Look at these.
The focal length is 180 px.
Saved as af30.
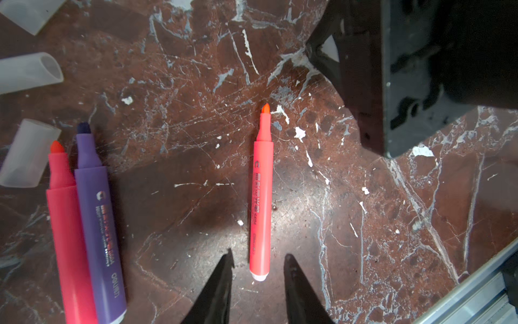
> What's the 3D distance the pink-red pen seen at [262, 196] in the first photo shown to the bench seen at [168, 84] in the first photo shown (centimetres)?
approx. 10 cm
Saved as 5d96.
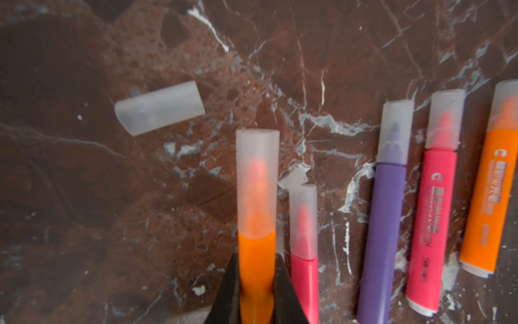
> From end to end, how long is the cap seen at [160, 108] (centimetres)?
approx. 4 cm
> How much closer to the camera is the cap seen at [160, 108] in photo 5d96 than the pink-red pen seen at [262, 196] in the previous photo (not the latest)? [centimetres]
5 cm
